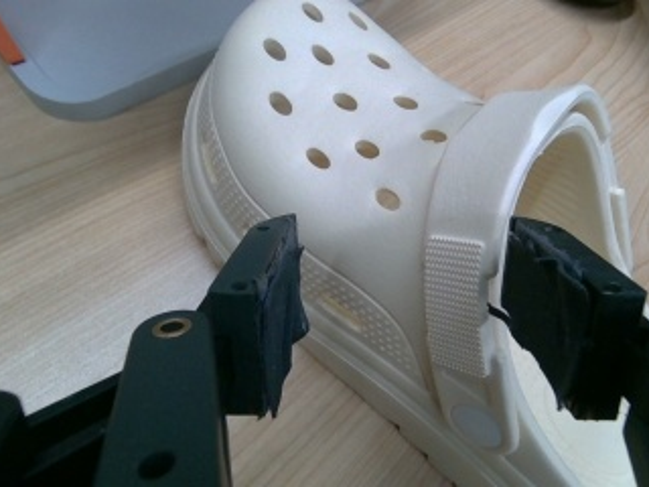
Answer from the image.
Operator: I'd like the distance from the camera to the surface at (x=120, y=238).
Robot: 184 millimeters
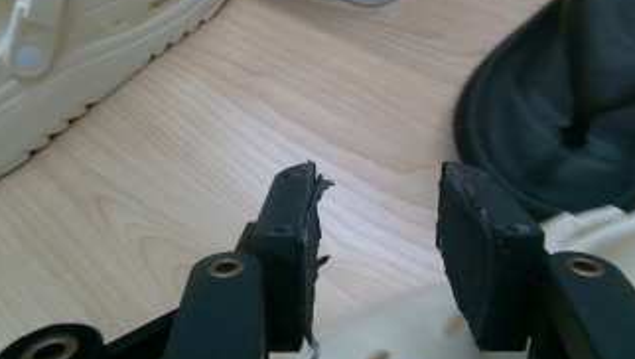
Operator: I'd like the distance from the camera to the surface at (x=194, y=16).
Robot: 328 millimeters
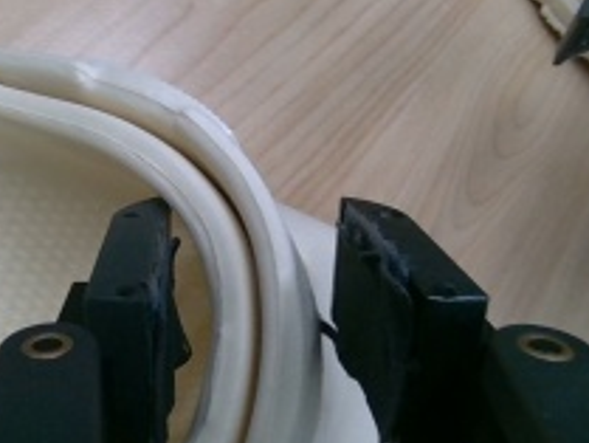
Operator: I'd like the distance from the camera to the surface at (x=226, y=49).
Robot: 220 millimeters
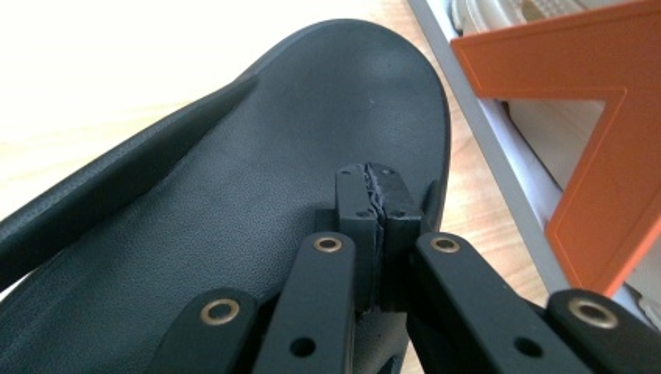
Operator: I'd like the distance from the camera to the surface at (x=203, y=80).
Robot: 150 millimeters
